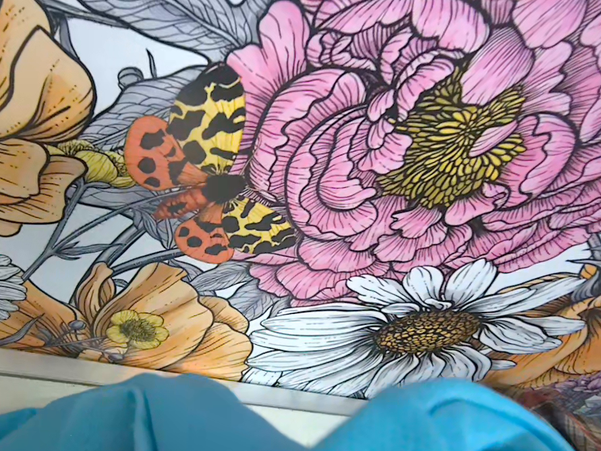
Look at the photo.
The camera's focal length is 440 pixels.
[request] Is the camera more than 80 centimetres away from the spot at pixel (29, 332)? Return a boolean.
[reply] False
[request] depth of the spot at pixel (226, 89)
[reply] That's 24.6 centimetres.
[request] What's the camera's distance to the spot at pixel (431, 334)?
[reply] About 49.7 centimetres.
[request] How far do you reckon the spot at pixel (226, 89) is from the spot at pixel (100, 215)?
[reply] I get 12.1 centimetres.
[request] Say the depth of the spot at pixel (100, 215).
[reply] That's 28.4 centimetres.
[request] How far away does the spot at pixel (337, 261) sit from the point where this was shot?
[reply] I'd say 37.7 centimetres.
